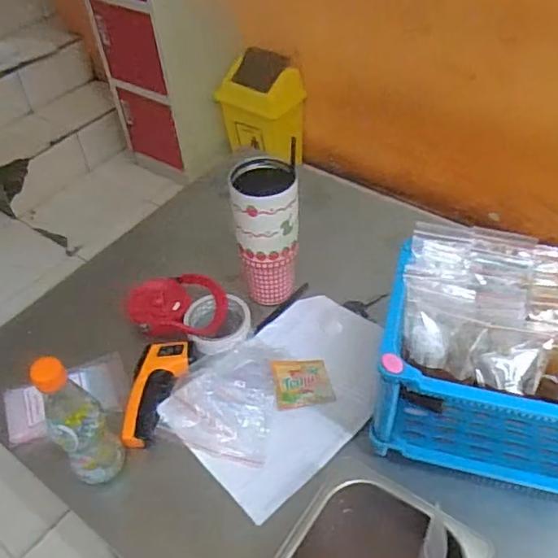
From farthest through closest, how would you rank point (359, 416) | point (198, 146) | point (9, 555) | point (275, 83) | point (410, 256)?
point (198, 146) > point (275, 83) > point (9, 555) > point (359, 416) > point (410, 256)

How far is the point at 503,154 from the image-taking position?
2167 mm

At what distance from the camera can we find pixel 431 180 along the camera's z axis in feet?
7.883

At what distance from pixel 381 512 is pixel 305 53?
2.090m

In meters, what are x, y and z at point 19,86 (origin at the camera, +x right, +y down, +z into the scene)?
(-1.089, -0.806, 2.371)

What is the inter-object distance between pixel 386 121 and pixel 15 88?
61.36 inches

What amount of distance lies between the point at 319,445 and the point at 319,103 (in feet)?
6.416

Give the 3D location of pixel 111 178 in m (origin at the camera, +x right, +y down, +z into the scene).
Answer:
(-0.761, -0.455, 2.563)

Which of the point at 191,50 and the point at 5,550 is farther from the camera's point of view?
the point at 191,50

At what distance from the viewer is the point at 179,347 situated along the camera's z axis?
2.567ft

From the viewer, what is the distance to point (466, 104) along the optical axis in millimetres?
2184

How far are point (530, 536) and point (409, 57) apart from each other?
6.431ft

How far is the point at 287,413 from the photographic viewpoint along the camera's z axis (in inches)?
28.61

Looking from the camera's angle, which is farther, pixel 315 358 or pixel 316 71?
pixel 316 71

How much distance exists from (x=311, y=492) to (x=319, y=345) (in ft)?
0.707

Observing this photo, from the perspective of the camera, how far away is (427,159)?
2.371 meters

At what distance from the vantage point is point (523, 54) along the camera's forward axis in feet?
6.485

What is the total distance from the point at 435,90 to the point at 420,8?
307mm

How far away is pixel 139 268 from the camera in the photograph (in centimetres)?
100.3

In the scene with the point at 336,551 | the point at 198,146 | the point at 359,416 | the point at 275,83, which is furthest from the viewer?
the point at 198,146

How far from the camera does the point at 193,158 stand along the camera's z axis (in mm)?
2468

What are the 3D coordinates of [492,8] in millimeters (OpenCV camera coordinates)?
(743, -942, 1969)
